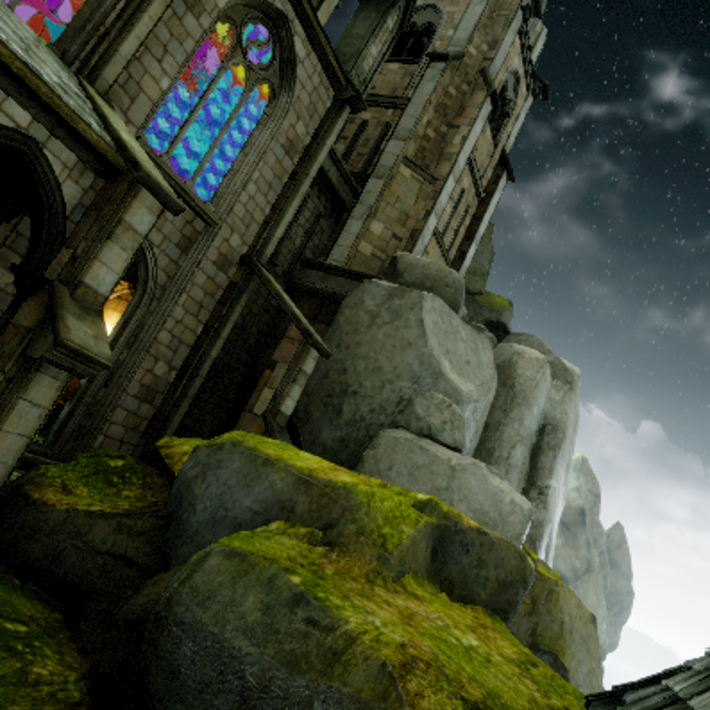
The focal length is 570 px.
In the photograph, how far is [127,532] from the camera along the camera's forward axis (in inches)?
336

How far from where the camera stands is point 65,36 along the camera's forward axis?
11265 mm

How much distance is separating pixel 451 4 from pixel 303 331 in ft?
54.4

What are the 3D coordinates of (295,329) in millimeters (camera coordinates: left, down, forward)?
(1417, -617, 14533)

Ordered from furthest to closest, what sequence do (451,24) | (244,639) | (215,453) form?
(451,24) > (215,453) > (244,639)

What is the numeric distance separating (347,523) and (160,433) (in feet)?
30.5

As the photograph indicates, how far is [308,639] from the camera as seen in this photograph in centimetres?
507

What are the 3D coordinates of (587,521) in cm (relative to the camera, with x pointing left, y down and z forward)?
(-2698, 1925, 6357)

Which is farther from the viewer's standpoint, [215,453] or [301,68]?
[301,68]

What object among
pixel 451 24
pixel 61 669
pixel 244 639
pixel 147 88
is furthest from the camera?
pixel 451 24

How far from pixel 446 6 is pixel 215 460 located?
70.9 ft

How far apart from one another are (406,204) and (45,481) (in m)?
14.4

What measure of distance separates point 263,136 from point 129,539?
11515 mm

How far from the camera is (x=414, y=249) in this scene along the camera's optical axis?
761 inches

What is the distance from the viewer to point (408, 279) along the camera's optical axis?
18.0 metres

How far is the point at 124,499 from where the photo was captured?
32.1ft

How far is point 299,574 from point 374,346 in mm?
10294

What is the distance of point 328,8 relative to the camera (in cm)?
2022

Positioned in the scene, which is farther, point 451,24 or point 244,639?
point 451,24

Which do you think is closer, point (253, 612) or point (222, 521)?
point (253, 612)

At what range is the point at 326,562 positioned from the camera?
6.44m

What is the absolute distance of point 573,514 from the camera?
211 ft

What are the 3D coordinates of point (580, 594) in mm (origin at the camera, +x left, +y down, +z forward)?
(-24349, 25819, 59147)
